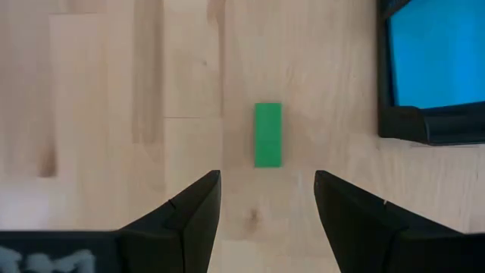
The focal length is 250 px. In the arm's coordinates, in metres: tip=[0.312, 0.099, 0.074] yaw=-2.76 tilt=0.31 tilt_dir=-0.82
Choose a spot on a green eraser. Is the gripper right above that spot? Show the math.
Green eraser: at (268, 121)
Where the gripper would land: (269, 156)
Offset right in the image ≈ -0.001 m
Offset up in the image ≈ 0.026 m
Image right, in the arm's axes = (cos(yaw), sin(yaw)) = (cos(-2.76), sin(-2.76)) = (-0.928, -0.372)
Image up, in the arm's axes = (-sin(yaw), cos(yaw)) = (0.372, -0.928)
Move = offset right * image right + offset up * image up = -0.001 * (-0.928, -0.372) + 0.026 * (0.372, -0.928) = (0.011, -0.024) m
New position = tip + move = (0.312, 0.099) + (0.011, -0.024) = (0.323, 0.075) m
Length of the move = sqrt(0.011^2 + (-0.024)^2) = 0.026 m
Lined up (within 0.02 m)? 0.026 >= 0.02, so no
